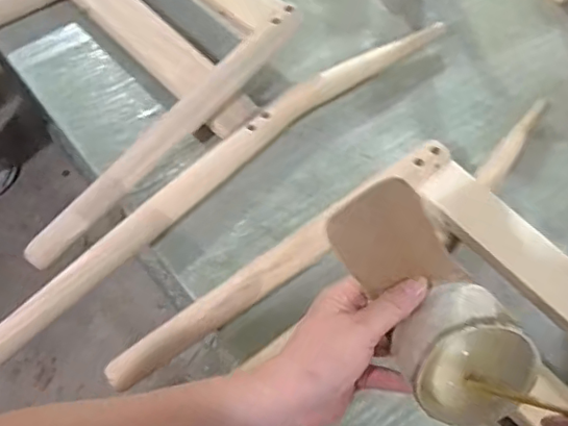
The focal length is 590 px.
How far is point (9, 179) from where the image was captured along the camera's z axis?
1.542 metres

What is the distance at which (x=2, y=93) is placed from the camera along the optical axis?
1.674m

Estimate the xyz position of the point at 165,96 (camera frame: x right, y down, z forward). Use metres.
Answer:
(-0.151, -0.149, 0.747)

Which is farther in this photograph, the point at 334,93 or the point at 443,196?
the point at 334,93

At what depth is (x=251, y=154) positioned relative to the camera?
69.8 centimetres

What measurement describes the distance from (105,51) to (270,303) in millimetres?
405

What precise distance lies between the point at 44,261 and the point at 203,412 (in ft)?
1.053

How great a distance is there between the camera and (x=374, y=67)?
0.783 m

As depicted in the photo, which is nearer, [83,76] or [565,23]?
[83,76]

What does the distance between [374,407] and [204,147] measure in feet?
1.141

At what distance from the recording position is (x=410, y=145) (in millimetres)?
750

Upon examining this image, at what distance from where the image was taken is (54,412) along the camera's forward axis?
34.7 centimetres

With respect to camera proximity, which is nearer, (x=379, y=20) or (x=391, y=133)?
(x=391, y=133)

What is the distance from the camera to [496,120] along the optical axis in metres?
0.774

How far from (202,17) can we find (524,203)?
0.487 meters

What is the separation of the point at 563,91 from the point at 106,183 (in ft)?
2.000

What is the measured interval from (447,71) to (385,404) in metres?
0.449

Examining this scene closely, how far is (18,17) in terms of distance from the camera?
77.7 centimetres

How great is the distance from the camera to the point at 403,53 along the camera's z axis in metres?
0.801

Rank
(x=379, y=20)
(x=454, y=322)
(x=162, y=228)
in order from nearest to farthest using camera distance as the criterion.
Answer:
(x=454, y=322) → (x=162, y=228) → (x=379, y=20)

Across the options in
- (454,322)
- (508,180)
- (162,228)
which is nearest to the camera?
(454,322)

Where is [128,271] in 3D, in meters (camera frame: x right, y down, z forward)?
(-0.373, 0.140, 1.407)

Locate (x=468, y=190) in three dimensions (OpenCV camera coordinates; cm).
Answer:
(19.5, -2.4, 64.4)
